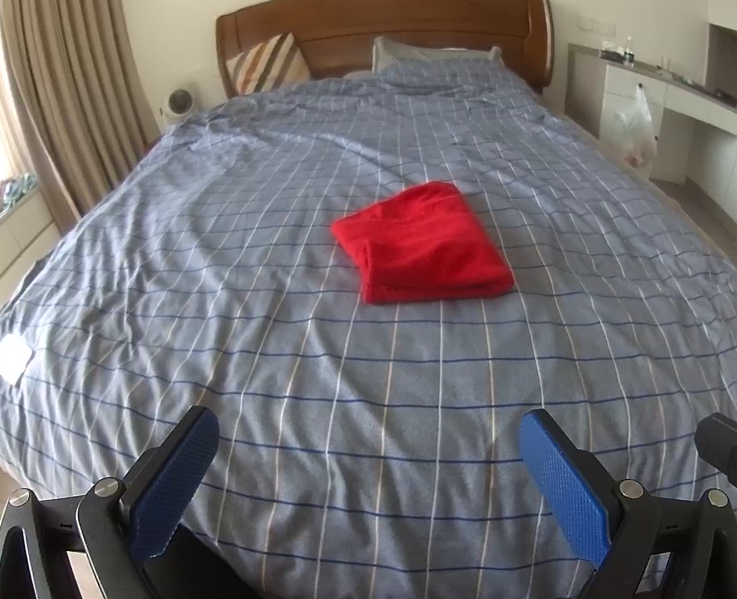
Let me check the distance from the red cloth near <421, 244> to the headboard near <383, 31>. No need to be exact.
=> Going straight from the red cloth near <421, 244> to the headboard near <383, 31> covers 166 centimeters.
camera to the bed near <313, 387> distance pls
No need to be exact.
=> The camera is separated from the bed near <313, 387> by 34 centimeters.
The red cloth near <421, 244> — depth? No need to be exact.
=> In this image, the depth of the red cloth near <421, 244> is roughly 43 centimeters.
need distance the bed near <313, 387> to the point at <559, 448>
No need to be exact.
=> The bed near <313, 387> and the point at <559, 448> are 29 centimeters apart.
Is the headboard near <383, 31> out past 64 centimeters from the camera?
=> yes
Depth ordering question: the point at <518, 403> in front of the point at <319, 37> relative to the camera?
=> yes
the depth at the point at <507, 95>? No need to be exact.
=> The camera sees the point at <507, 95> at a depth of 116 centimeters.
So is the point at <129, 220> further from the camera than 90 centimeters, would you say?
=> no
